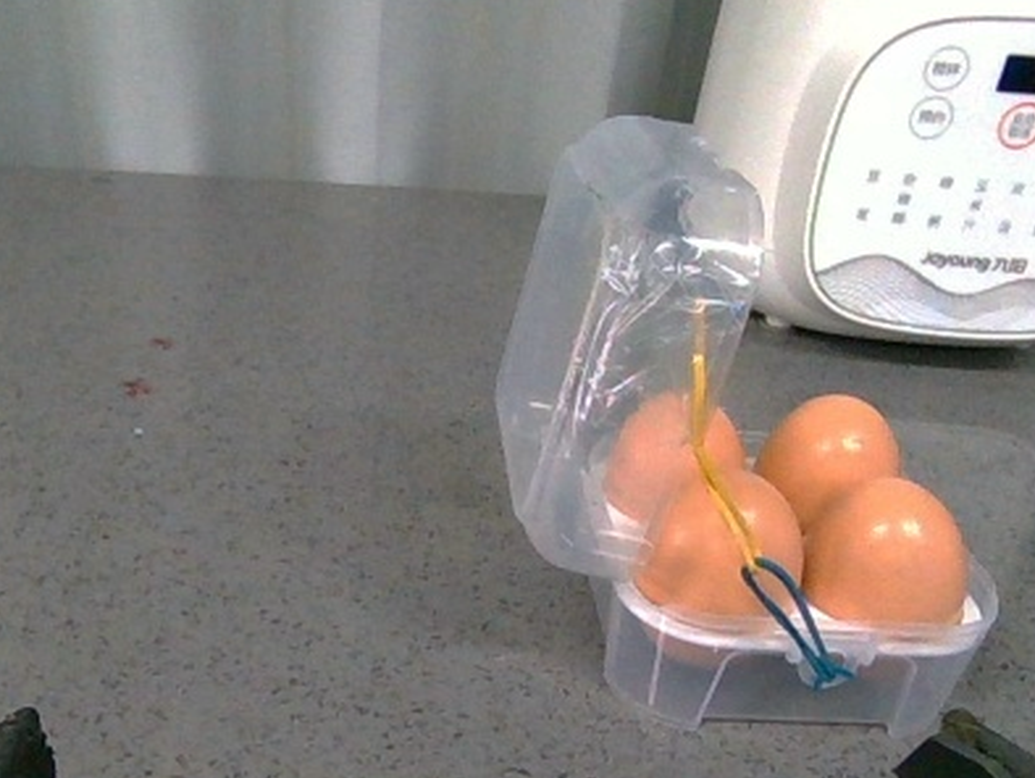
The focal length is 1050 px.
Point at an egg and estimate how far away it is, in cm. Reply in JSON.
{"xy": [886, 550], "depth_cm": 26.0}
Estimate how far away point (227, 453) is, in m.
0.393
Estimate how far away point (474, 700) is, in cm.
28.2
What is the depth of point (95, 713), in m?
0.272
